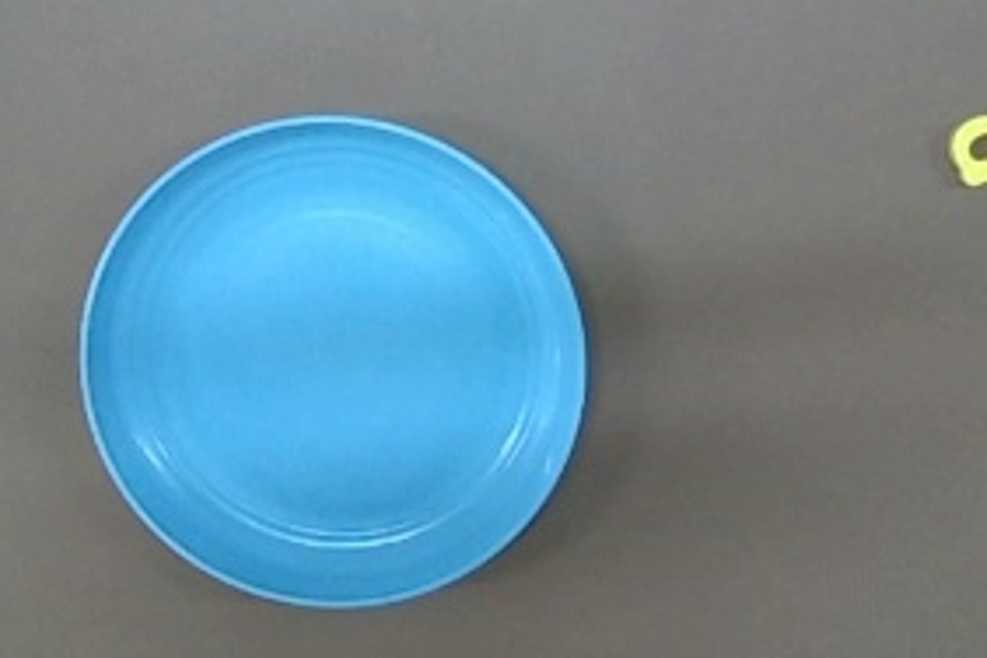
**Question:** the blue plate at column 330, row 351, width
I need it in cm. Leave out the unit.
**Answer:** 19.6

